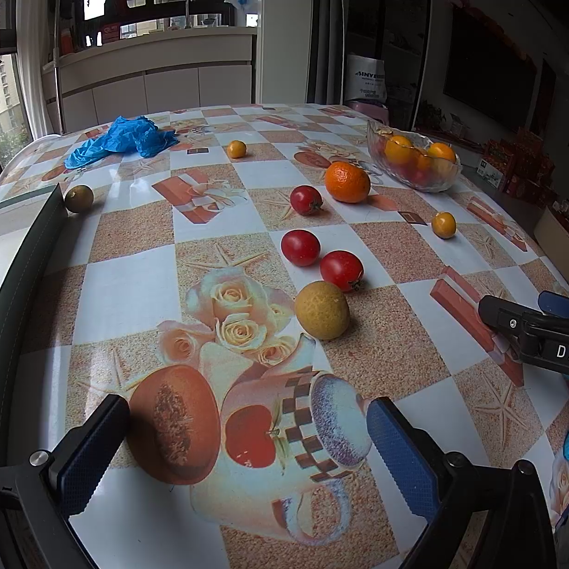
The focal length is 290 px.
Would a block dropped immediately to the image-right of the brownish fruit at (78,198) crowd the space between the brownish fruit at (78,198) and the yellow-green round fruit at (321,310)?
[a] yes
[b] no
[a]

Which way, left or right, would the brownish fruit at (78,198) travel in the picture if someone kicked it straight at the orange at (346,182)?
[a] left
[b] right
[b]

